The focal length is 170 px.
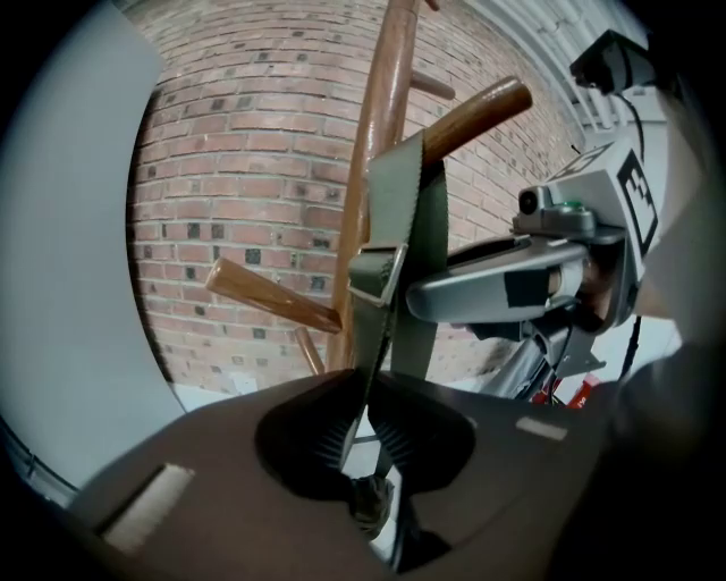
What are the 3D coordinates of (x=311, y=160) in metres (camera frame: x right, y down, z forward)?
(-0.124, -0.313, 0.350)

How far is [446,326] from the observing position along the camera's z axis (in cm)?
63.0

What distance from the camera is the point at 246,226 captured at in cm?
36.8

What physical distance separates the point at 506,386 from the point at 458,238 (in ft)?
2.331

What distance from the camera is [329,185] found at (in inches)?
15.03

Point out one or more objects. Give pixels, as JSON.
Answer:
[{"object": "coat rack", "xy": [380, 149]}]

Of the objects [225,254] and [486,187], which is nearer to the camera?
[225,254]

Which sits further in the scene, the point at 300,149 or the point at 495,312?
the point at 300,149

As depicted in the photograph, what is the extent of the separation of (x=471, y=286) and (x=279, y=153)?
1.586 feet

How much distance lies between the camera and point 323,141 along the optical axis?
1.108ft

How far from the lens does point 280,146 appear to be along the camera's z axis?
320mm

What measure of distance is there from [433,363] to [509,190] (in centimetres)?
79.5

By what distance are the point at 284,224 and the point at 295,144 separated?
20.2cm

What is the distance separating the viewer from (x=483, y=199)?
19.02 inches

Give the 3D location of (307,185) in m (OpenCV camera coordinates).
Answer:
(-0.133, -0.253, 0.370)

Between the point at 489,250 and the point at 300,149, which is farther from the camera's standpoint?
the point at 300,149

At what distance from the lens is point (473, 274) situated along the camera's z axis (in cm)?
7.0

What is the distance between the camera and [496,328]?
121 millimetres
